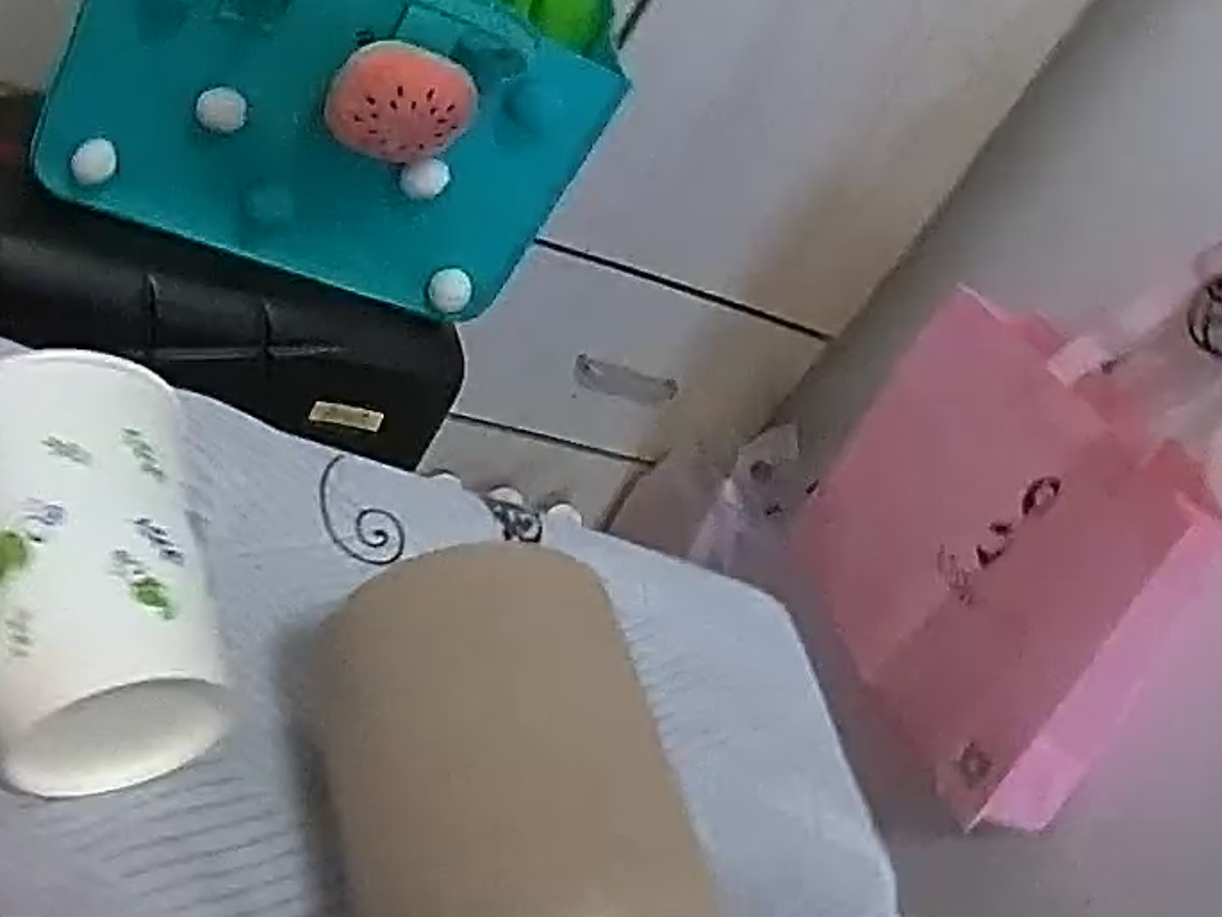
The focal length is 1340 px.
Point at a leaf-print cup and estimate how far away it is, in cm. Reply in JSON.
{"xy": [100, 666], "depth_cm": 26.1}
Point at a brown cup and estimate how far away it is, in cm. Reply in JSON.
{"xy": [527, 876], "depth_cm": 26.0}
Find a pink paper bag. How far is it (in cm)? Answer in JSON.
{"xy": [1003, 546], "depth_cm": 87.1}
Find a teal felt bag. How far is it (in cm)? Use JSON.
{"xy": [320, 79], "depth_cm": 67.9}
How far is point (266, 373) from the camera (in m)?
0.797
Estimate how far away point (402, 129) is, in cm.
67.1
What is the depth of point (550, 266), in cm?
106.2
